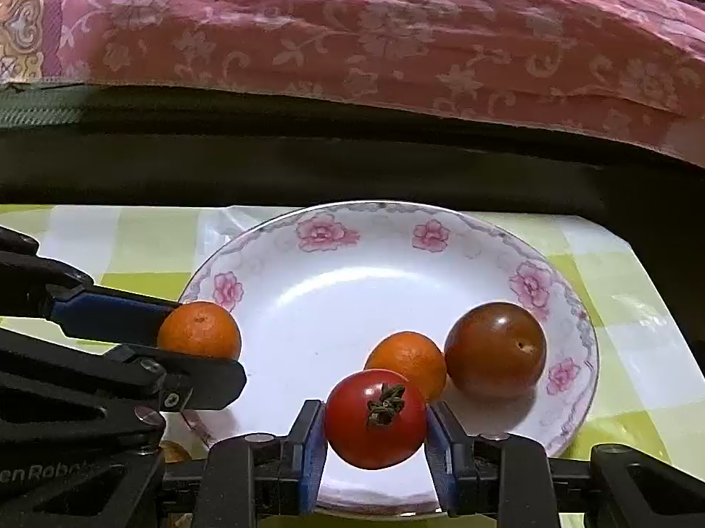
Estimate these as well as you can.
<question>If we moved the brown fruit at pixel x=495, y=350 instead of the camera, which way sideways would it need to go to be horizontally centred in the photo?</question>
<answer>left</answer>
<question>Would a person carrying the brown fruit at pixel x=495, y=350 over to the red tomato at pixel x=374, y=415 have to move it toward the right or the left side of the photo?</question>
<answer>left</answer>
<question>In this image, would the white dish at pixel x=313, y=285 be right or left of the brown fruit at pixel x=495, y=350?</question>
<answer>left</answer>
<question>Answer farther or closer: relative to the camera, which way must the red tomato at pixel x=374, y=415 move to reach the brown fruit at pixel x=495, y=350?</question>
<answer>farther</answer>
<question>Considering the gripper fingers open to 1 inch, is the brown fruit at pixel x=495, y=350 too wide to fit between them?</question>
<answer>yep</answer>
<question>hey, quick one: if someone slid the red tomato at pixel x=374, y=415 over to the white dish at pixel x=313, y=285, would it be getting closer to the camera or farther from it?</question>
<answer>farther</answer>
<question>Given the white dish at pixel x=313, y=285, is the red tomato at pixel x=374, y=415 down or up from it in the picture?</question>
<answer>down</answer>
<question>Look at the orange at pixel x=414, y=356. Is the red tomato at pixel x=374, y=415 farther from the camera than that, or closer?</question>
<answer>closer</answer>
